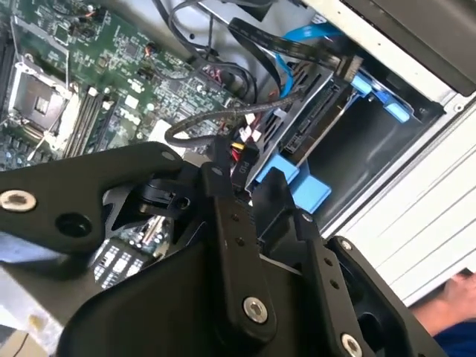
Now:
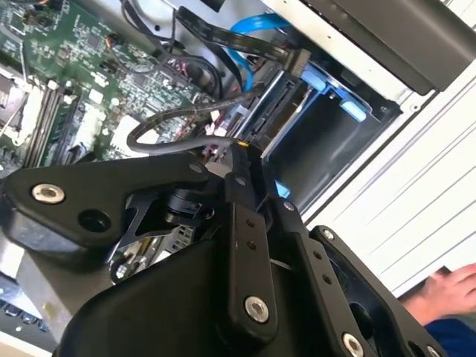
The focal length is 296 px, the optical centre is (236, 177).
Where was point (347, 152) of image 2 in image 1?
[387, 152]
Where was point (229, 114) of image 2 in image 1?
[265, 117]
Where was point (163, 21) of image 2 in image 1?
[199, 30]
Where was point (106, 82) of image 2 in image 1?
[142, 89]
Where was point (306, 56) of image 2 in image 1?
[358, 62]
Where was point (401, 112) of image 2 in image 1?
[445, 113]
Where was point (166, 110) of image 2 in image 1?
[199, 114]
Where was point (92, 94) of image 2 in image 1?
[128, 100]
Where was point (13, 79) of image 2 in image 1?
[54, 87]
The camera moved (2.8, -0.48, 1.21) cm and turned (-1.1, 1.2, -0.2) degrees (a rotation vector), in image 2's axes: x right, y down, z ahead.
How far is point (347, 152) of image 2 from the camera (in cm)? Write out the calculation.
In image 1: (387, 152)
Lens distortion: small
Corrected for the turn = (387, 152) rotated by (1.1, -1.2, 0.2) degrees = (380, 147)
Disparity in x = 380 - 347 = 33 px
Pixels from centre = 380 - 236 = 144 px
Depth = (focal length * move right - pixels from centre * move ahead) / disparity = (296 * 2.8 - 144 * 1.21) / 33 = (828.8 - 174.24) / 33 = 654.56 / 33 = 19.8 cm
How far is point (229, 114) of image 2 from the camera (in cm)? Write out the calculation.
In image 1: (265, 117)
Lens distortion: small
Corrected for the turn = (265, 117) rotated by (1.1, -1.2, 0.2) degrees = (259, 111)
Disparity in x = 259 - 229 = 30 px
Pixels from centre = 259 - 236 = 23 px
Depth = (focal length * move right - pixels from centre * move ahead) / disparity = (296 * 2.8 - 23 * 1.21) / 30 = (828.8 - 27.83) / 30 = 800.97 / 30 = 26.7 cm
